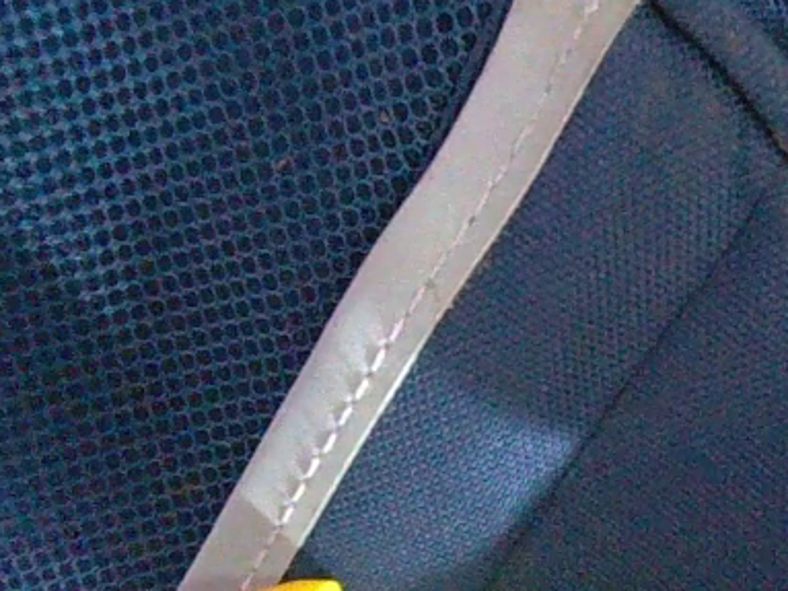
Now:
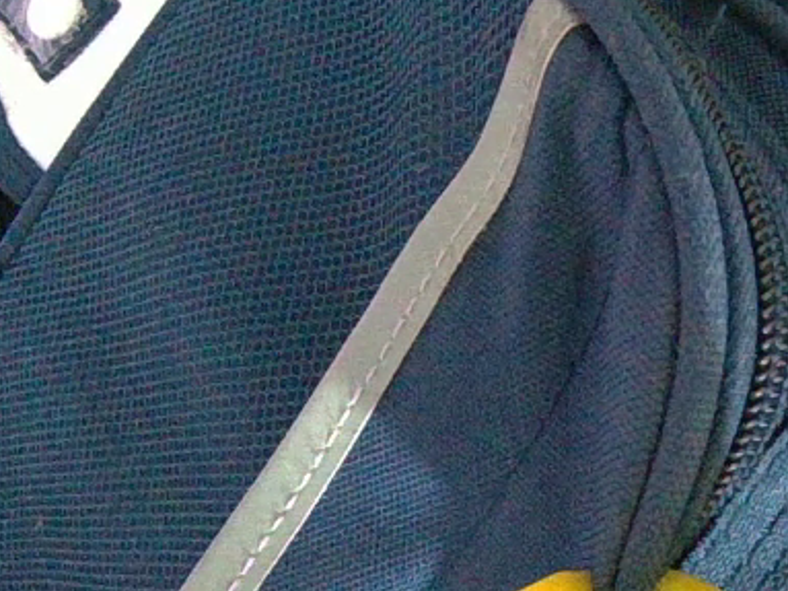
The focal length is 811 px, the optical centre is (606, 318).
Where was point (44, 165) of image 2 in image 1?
out of view
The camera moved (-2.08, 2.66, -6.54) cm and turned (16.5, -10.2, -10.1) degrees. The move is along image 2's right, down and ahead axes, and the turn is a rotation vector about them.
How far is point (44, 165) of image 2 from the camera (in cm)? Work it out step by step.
Same point in image 1: out of view, so can't triangulate
Estimated depth ≈ 18.0 cm
